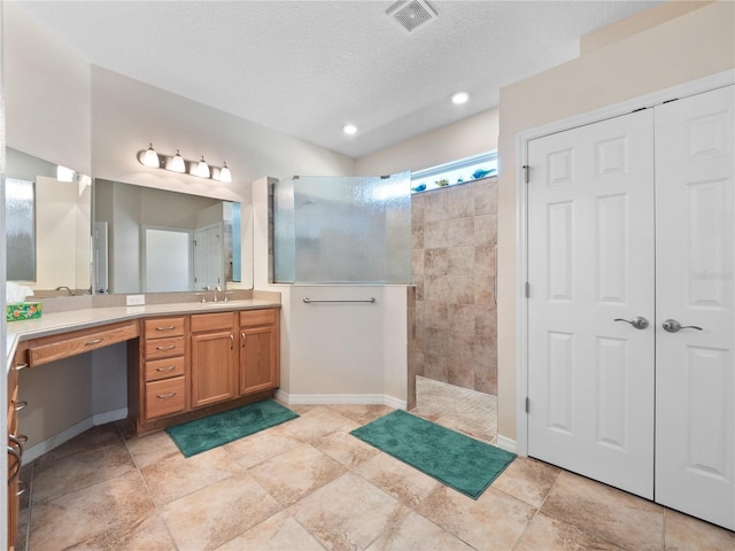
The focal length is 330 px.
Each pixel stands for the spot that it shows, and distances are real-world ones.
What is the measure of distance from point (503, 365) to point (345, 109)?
9.04ft

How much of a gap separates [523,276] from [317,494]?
1.80m

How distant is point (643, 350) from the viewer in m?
1.79

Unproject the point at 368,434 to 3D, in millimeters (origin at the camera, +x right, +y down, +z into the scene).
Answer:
(4, 1181, 2471)

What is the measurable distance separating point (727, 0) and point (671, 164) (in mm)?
756

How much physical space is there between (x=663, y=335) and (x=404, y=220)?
2.00 meters

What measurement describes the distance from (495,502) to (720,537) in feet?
3.20

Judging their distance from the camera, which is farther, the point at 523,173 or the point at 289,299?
the point at 289,299

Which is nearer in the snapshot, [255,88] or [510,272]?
[510,272]

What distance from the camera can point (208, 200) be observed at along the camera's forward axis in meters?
3.30

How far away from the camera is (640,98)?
1.80 metres

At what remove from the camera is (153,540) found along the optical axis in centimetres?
151

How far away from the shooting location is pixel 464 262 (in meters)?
3.60

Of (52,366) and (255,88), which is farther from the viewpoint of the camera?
(255,88)

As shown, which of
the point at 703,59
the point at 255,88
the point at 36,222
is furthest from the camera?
the point at 255,88

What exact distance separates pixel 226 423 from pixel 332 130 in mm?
3140

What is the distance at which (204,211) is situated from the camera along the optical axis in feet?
10.8

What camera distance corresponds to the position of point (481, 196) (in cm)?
343

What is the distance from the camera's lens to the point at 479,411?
9.65ft

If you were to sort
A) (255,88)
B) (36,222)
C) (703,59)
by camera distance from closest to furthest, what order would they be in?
(703,59) < (36,222) < (255,88)

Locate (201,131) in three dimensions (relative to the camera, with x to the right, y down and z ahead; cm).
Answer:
(-162, -141, 325)

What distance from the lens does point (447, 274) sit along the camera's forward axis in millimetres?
3752

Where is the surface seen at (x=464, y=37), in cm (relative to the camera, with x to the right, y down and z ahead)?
(67, -165, 231)
